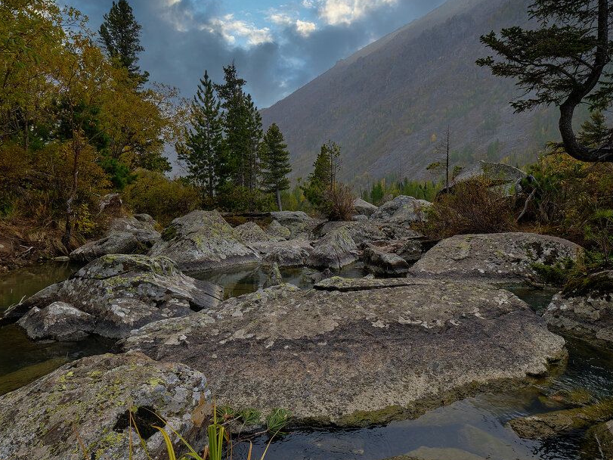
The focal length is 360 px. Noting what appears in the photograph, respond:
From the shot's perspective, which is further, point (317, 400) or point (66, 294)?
point (66, 294)

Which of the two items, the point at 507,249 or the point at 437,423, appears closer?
the point at 437,423

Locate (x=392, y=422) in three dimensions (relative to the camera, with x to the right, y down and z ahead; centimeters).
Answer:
(78, 173, 312)

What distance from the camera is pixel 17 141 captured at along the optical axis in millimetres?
18812

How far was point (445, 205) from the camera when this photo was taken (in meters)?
12.8

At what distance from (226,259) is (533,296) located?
32.4ft

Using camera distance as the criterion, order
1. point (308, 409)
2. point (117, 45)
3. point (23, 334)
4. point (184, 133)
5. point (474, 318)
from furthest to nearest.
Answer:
point (117, 45) > point (184, 133) > point (23, 334) > point (474, 318) > point (308, 409)

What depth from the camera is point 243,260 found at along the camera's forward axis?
44.8 feet

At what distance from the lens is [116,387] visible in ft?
9.06

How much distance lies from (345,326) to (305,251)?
371 inches

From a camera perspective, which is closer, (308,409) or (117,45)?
(308,409)

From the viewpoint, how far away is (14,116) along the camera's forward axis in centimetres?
1829

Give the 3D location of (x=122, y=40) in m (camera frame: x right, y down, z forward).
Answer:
(-18.49, -19.12, 40.05)

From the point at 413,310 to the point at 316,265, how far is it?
800cm

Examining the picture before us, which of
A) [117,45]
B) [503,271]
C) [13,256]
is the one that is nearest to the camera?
[503,271]

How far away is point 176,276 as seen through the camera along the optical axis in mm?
7955

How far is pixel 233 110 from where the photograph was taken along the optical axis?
4147 centimetres

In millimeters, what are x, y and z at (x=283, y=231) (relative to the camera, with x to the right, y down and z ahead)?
(-1193, 170, 20488)

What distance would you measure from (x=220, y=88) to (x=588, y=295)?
153 ft

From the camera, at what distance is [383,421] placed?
3.14m

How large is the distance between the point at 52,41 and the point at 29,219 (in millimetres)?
13342

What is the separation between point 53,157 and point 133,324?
14477mm

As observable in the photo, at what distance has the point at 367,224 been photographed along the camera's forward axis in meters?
17.5
